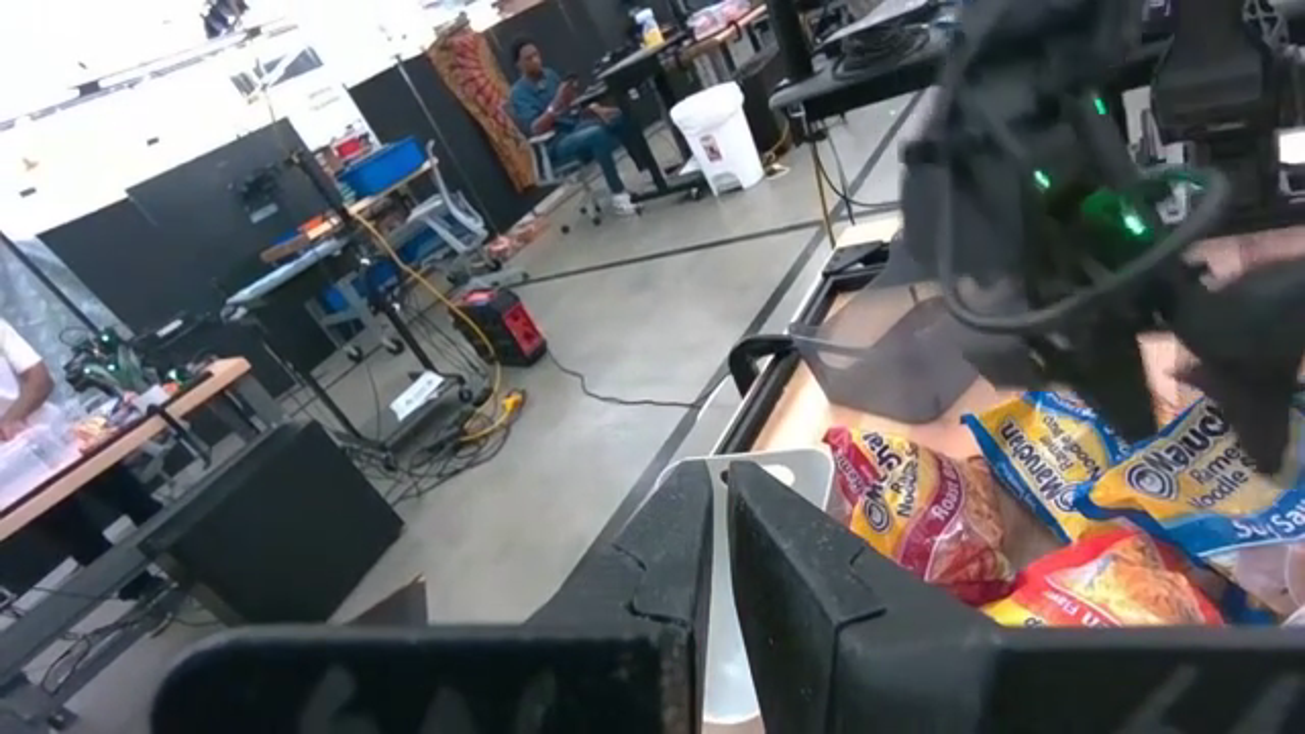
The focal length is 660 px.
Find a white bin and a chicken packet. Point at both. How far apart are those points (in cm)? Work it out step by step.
White bin: pixel (708, 119), depth ≈ 448.5 cm
Chicken packet: pixel (922, 496), depth ≈ 40.9 cm
Offset across the image ≈ 181.5 cm
Depth offset = 448.5 - 40.9 = 407.6 cm
Distance = sqrt(offset across the image^2 + depth offset^2) = sqrt(181.5^2 + 407.6^2) = 446.2 cm
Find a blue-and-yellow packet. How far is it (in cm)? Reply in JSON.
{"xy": [1049, 447], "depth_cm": 43.3}
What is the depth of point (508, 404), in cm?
346.8
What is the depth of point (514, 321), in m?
3.803
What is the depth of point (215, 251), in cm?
340.0
